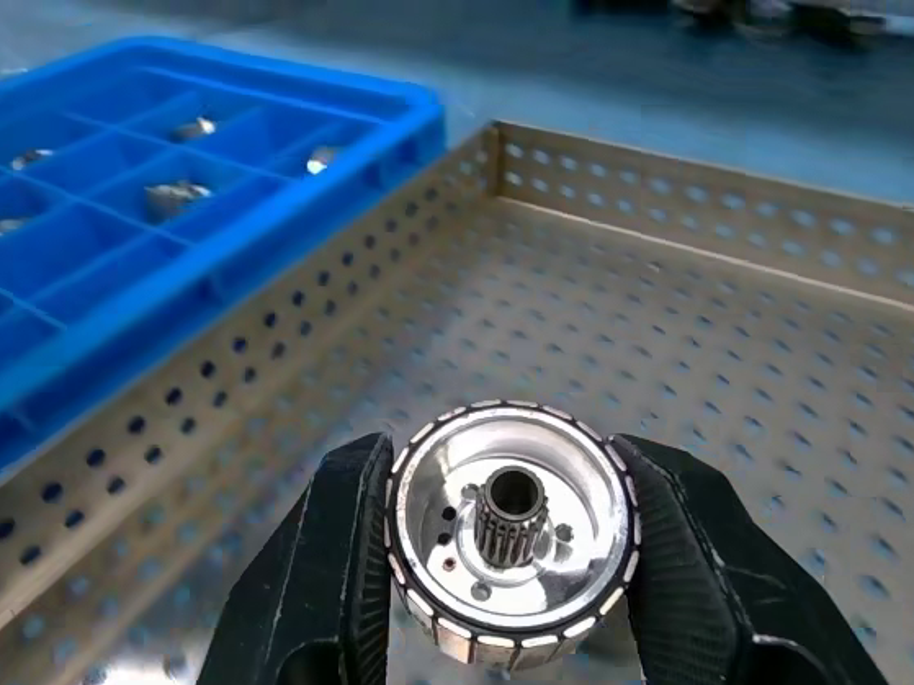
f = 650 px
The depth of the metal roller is 3 inches.
